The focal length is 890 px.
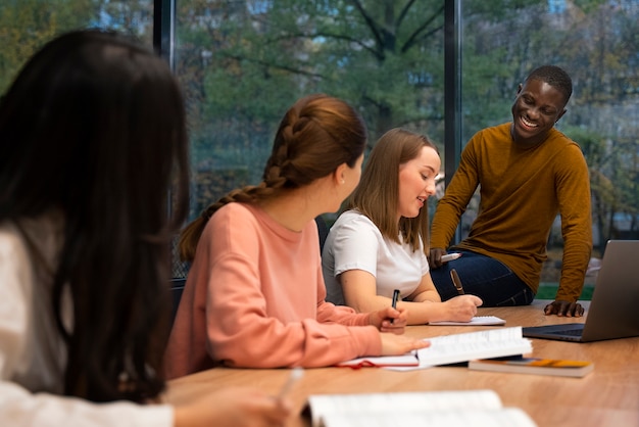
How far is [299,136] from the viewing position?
6.22 ft

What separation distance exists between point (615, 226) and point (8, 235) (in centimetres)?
424

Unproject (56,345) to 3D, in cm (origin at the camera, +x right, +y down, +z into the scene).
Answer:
(-33, 16, 110)

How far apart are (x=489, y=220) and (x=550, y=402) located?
258 cm

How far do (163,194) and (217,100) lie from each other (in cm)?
428

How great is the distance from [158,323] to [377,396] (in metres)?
0.32

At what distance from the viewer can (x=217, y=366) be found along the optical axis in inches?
71.0

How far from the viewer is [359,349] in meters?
1.75

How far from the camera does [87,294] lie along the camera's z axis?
1.09 m

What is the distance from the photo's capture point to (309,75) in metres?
5.35

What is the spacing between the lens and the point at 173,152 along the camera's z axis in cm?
116

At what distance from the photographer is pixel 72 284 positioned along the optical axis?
1081 millimetres

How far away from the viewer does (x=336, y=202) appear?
2.03 meters

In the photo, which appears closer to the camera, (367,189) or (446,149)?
(367,189)

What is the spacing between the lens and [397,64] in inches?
204

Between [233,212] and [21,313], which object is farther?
[233,212]

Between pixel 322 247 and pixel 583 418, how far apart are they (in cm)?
184

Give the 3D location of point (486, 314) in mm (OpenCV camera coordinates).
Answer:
(574, 346, 3053)

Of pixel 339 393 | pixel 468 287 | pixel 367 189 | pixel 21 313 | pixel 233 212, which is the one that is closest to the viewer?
pixel 21 313

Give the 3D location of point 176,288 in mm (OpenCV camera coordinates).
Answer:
(-509, 266, 3150)

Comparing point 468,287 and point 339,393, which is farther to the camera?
point 468,287

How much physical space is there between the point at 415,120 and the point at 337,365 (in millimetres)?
3527

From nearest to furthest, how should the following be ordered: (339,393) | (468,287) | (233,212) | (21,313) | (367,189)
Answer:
(21,313) → (339,393) → (233,212) → (367,189) → (468,287)
